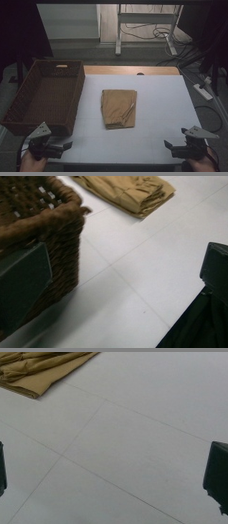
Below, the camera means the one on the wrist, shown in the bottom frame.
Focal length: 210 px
**Compute the depth of the spot at pixel (125, 523) in camera coordinates. (Unit: cm)**
17.7 cm.

**Between the spot at pixel (116, 432) and the spot at pixel (111, 506), what's closest to the camera?**
The spot at pixel (111, 506).

**Which sits in front relative to the camera, the spot at pixel (193, 386) or the spot at pixel (166, 509)?**
The spot at pixel (166, 509).

**what's the gap in depth from the spot at pixel (184, 459) to the spot at pixel (105, 398)
(Unit: cm)**
4.1 cm.

**Judging from the image, how far is the spot at pixel (116, 432) from the spot at pixel (125, 523), in cm?**
9.6 cm.

